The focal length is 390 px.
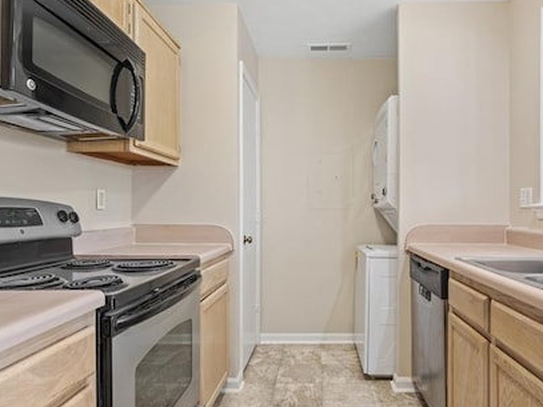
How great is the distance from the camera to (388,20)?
2.69 m

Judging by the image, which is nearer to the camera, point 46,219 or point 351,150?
point 46,219

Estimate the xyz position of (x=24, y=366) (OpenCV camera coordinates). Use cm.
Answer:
(-45, 31, 78)

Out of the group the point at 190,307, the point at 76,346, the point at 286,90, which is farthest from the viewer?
the point at 286,90

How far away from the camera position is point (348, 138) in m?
3.37

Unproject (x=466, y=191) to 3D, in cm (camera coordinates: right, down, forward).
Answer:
(127, -8, 238)

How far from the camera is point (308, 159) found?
3408mm

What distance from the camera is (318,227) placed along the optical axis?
3.38 meters

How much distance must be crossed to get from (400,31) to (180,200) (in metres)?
1.81

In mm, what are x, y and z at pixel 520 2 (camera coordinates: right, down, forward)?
(1520, -1225, 2206)

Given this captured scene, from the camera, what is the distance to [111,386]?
3.51 feet

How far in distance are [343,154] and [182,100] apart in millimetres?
1440

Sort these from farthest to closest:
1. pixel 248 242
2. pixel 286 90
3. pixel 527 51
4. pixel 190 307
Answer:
pixel 286 90 > pixel 248 242 > pixel 527 51 > pixel 190 307

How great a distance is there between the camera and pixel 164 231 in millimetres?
2621

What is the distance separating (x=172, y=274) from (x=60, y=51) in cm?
83

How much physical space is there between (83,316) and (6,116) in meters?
0.87

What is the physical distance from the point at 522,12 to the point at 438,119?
0.78m

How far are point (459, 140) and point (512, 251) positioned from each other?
0.82 m

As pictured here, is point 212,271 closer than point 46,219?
No

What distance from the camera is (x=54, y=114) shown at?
55.8 inches

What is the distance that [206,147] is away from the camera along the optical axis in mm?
2606

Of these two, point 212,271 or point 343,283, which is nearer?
point 212,271

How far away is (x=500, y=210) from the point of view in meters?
2.34
